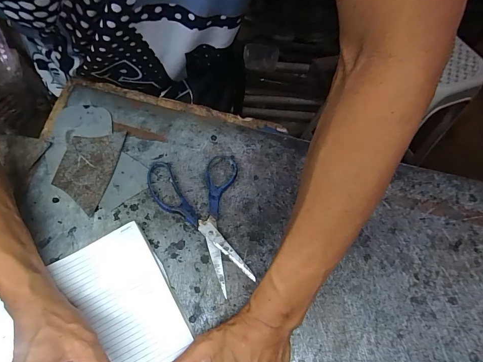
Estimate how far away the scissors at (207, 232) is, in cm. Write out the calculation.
Edges: (205, 168), (226, 297)
Physical size across the line of sight ≈ 15.6 cm
Size in pixels = √((226 − 205)² + (297 − 168)²) = 131 px
Focal length ≈ 290 px
Distance from the camera = focal length × physical size / size in pixels = 290 × 15.6 / 131 = 34.5 cm
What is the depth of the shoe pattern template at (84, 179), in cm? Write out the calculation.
Edges: (122, 132), (88, 216)
Physical size across the line of sight ≈ 11.3 cm
Size in pixels = √((122 − 88)² + (216 − 132)²) = 91 px
Distance from the camera = focal length × physical size / size in pixels = 290 × 11.3 / 91 = 36.0 cm
